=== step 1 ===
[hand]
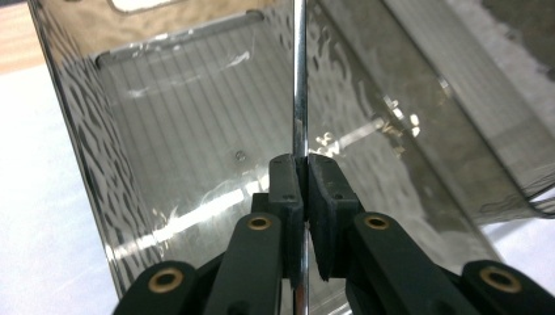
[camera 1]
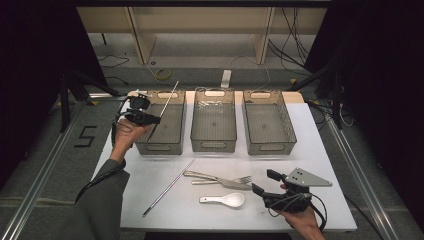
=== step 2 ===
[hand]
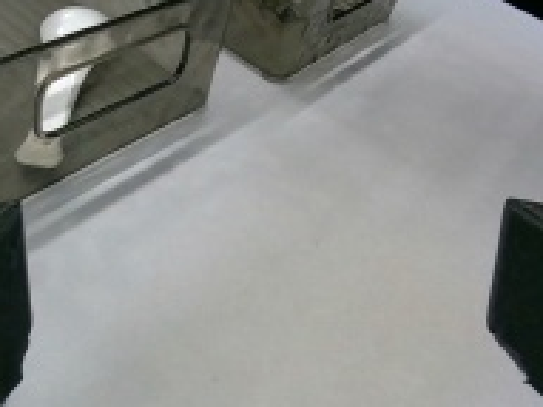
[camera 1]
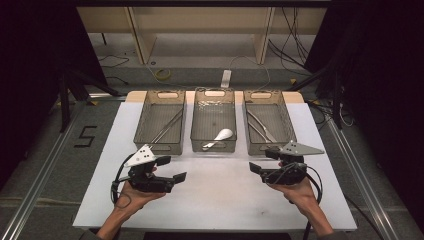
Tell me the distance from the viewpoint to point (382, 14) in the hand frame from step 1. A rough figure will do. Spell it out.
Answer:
Eighteen centimetres
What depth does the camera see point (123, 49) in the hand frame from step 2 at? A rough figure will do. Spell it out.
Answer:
Twenty-four centimetres
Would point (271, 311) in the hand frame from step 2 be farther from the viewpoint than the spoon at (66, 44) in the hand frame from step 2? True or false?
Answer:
True
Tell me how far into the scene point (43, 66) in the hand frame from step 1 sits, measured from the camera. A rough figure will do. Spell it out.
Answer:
Twenty-two centimetres
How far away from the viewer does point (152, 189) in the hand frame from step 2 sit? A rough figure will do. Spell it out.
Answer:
Twenty-eight centimetres
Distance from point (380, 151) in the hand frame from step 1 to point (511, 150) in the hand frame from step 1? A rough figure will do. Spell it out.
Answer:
Twelve centimetres
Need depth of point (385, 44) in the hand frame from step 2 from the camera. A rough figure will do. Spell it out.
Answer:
Forty-four centimetres
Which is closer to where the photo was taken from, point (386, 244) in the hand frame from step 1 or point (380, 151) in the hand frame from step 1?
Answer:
Point (386, 244) in the hand frame from step 1
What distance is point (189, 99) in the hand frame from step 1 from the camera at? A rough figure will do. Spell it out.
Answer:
Twenty-two centimetres
